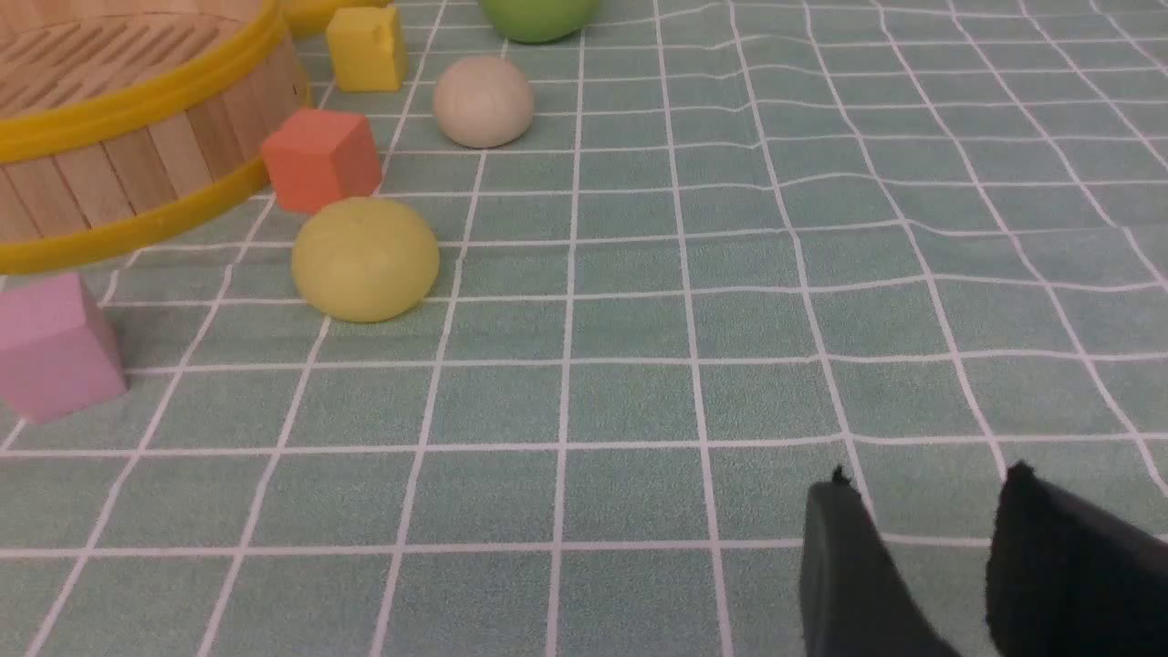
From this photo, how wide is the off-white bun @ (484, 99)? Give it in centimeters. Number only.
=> 5.1
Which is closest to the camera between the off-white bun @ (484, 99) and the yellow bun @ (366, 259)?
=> yellow bun
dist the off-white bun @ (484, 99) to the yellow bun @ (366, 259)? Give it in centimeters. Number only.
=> 13.5
